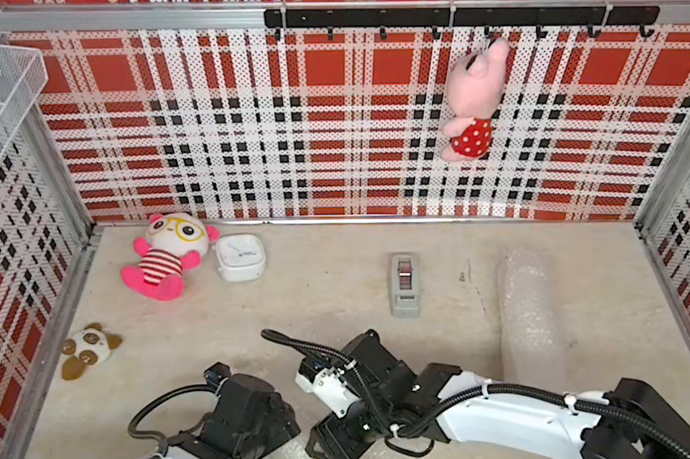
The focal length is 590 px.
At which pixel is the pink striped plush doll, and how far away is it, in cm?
(173, 244), 111.8 cm
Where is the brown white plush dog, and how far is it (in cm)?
(91, 345), 101.4 cm
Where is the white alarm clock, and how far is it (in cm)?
(241, 257), 114.2 cm
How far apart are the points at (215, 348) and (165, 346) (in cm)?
9.0
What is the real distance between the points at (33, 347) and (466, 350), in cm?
80.0
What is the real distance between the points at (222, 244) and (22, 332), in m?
0.39
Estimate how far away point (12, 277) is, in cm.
102.7
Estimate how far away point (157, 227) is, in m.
1.13
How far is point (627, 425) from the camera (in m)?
0.54
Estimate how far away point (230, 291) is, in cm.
111.9
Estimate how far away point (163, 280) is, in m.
1.07
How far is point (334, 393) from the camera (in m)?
0.80
